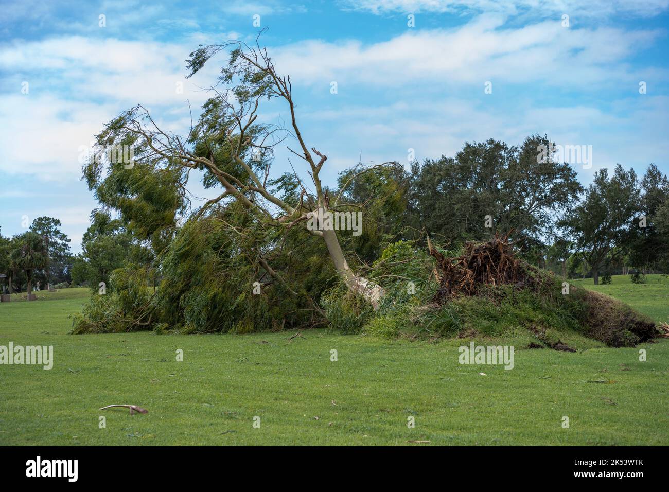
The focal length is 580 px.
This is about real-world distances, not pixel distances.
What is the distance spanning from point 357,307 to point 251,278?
11.7 ft

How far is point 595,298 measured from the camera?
14852 millimetres

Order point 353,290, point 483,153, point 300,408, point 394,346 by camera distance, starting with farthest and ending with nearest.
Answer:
point 483,153
point 353,290
point 394,346
point 300,408

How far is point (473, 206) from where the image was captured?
40188 mm

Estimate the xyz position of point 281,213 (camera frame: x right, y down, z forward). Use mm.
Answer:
(-1889, -1141, 20688)

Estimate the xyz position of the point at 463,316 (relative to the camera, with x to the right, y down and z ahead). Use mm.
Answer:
(3132, 1700, 14117)

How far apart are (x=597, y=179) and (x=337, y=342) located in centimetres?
3988

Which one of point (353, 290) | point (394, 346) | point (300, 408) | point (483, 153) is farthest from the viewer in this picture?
point (483, 153)

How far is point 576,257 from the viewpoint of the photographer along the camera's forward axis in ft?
160

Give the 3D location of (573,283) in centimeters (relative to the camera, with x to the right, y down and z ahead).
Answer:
(683, 107, 1666)

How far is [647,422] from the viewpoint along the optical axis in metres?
6.48

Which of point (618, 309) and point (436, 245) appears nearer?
point (618, 309)

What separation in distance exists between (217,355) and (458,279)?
647 cm

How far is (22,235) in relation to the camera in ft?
235

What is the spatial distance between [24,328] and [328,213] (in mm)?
12064

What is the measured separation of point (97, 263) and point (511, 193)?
126 feet

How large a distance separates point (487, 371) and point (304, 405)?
383 cm

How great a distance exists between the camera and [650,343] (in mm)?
13766

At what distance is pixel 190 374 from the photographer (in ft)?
32.9

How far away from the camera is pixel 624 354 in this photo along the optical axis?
38.1 ft

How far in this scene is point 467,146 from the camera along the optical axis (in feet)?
143

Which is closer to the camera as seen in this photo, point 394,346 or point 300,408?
point 300,408

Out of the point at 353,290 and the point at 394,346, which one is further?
the point at 353,290
